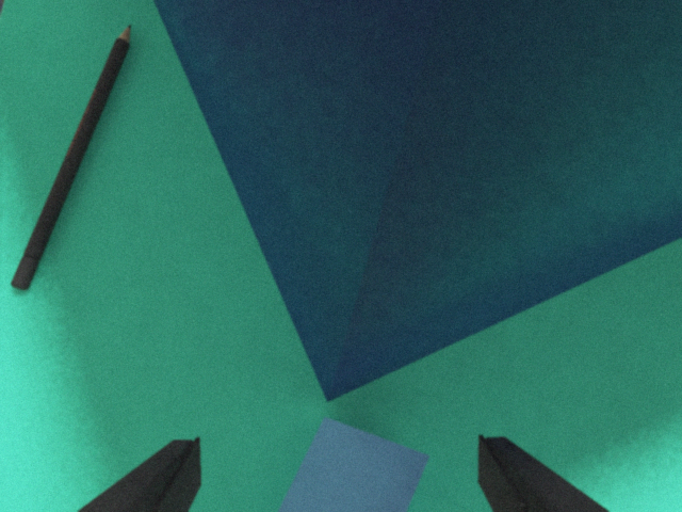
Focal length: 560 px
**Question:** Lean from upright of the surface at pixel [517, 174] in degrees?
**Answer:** around 0°

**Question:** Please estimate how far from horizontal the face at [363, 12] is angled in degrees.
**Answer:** around 90°

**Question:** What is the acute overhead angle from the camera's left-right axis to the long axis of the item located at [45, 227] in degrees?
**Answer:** around 78°

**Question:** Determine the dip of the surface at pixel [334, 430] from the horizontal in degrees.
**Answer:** around 66°

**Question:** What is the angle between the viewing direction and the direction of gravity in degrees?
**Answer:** around 19°

